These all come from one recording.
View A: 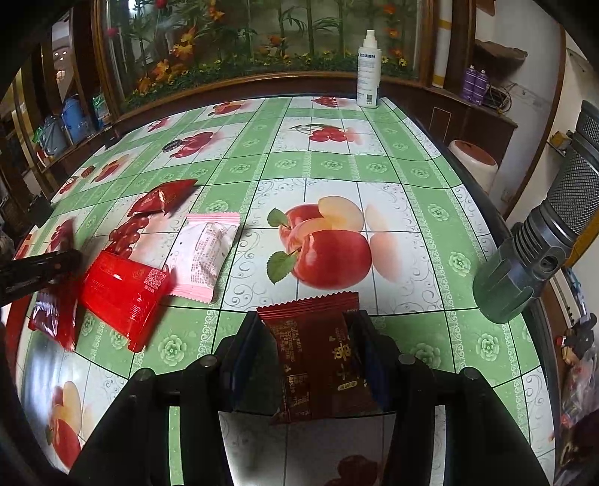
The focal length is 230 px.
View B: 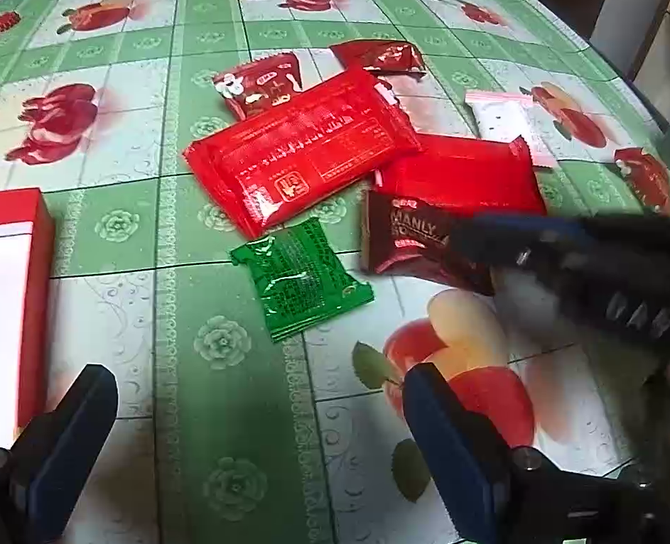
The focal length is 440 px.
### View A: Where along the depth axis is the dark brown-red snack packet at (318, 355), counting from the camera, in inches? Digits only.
3.8

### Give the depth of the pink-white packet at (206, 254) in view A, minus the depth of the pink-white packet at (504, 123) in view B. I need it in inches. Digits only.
-5.1

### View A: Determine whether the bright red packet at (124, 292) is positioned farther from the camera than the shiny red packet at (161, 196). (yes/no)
no

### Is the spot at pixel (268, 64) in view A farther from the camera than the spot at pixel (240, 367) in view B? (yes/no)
yes

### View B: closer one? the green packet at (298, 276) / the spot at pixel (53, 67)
green packet at (298, 276)

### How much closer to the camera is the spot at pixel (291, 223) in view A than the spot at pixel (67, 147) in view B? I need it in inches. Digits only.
1.7

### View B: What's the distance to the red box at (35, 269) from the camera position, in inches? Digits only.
5.8

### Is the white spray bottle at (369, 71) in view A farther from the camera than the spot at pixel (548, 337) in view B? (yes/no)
yes

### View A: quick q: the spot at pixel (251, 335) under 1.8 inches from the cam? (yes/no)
no

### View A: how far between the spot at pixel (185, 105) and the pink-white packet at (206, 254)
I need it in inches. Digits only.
48.8

